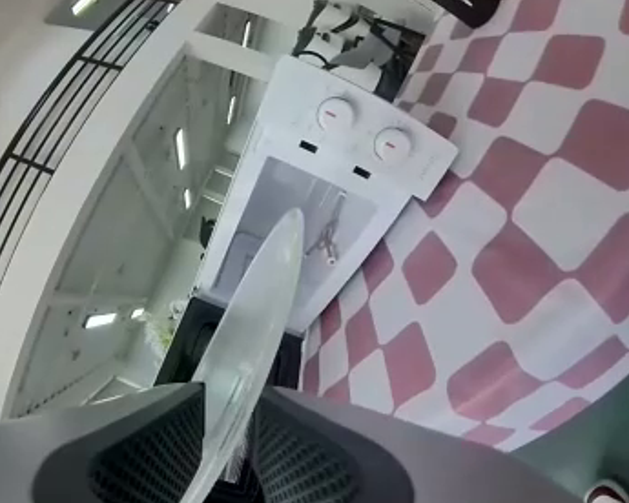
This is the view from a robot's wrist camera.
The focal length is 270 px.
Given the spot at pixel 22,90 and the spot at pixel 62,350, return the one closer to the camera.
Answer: spot at pixel 22,90
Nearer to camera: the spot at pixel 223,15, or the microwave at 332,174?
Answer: microwave at 332,174
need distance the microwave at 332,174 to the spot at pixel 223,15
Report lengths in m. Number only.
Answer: 3.75
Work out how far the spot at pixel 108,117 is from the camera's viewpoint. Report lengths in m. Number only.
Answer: 1.89
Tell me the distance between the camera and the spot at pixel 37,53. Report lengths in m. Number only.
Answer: 1.59
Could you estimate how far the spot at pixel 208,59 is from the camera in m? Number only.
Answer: 2.41
